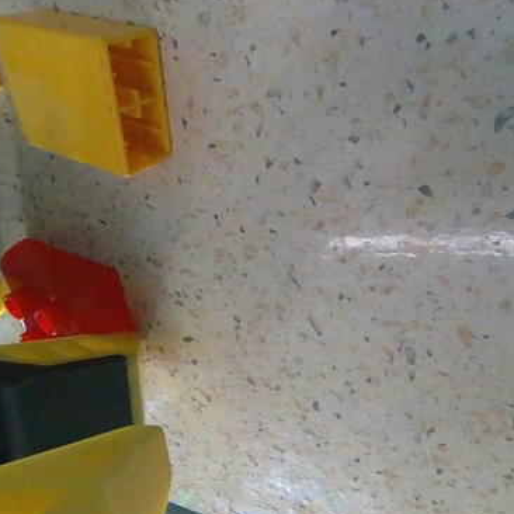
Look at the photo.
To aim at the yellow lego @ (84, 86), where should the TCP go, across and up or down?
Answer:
Relative to where the gripper currently aims, the yellow lego @ (84, 86) lies 5.8 centimetres left and 5.1 centimetres up.
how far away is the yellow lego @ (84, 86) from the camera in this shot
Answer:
In this image, the depth of the yellow lego @ (84, 86) is roughly 12.1 centimetres.
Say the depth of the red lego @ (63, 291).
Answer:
Relative to the camera, the red lego @ (63, 291) sits at a depth of 17.9 centimetres.
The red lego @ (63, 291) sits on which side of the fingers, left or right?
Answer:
With respect to the fingers, the red lego @ (63, 291) is located on the left.
